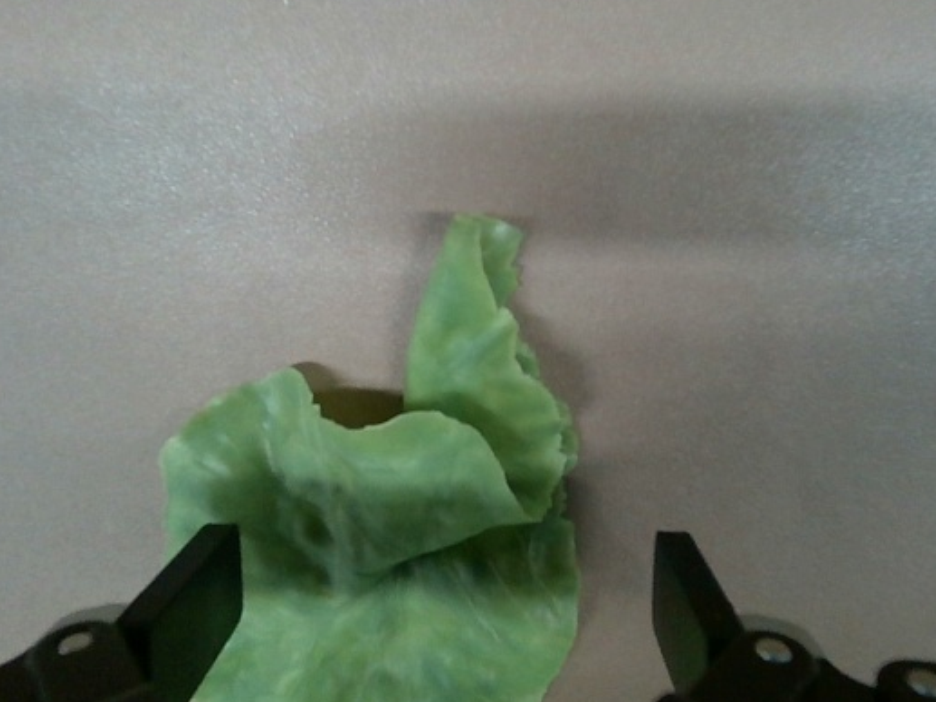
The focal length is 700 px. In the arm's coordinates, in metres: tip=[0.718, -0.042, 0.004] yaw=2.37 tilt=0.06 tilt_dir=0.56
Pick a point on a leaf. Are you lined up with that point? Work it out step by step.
Leaf: at (393, 545)
Spot straight below the gripper: (448, 564)
Gap right in the picture ~ -0.011 m
Gap up in the picture ~ 0.009 m
Picture right, in the arm's axes = (cos(yaw), sin(yaw)) = (cos(2.37), sin(2.37)) = (-0.717, 0.697)
Picture up, in the arm's axes = (-sin(yaw), cos(yaw)) = (-0.697, -0.717)
Move = gap right * picture right + gap up * picture up = -0.011 * (-0.717, 0.697) + 0.009 * (-0.697, -0.717) = (0.002, -0.014) m
Goal = tip + move = (0.718, -0.042) + (0.002, -0.014) = (0.720, -0.056) m
Length of the move = sqrt(0.002**2 + (-0.014)**2) = 0.014 m
Lined up (within 0.02 m)? 0.014 < 0.02, so yes
